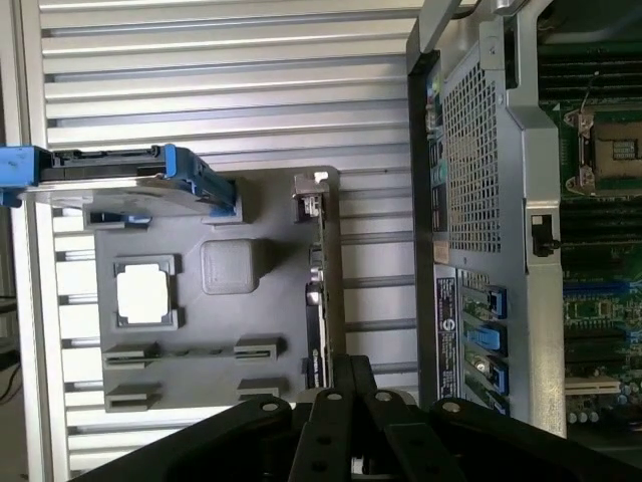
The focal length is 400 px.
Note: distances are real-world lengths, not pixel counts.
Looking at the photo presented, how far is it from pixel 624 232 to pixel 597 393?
136mm

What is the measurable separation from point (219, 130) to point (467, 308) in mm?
266

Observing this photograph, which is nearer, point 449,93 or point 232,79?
point 449,93

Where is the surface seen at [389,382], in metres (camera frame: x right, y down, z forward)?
(0.063, 0.123, 0.354)

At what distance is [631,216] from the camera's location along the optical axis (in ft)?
1.078

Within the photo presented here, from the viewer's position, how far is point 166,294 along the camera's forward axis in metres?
0.331

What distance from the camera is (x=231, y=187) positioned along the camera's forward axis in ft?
0.995

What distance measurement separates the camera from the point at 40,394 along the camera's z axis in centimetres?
35.5

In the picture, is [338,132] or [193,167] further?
[338,132]

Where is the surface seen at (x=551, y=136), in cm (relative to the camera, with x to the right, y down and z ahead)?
(10.6, -5.0, 18.0)

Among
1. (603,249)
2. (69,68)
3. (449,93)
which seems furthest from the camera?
(69,68)

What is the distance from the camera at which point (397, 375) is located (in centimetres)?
35.4

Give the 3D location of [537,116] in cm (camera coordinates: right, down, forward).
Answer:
(10.4, -6.2, 18.8)

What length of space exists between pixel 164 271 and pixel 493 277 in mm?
255

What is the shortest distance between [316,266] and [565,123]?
9.66 inches

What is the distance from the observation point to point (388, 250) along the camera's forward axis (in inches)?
13.93

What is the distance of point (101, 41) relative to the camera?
1.153 ft

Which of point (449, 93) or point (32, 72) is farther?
point (32, 72)

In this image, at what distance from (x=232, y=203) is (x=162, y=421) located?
212mm

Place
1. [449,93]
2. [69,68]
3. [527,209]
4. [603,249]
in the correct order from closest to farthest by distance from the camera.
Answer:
[527,209] < [449,93] < [603,249] < [69,68]

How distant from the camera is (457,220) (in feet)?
0.907

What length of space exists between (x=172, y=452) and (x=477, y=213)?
211mm

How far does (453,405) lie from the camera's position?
0.336 feet
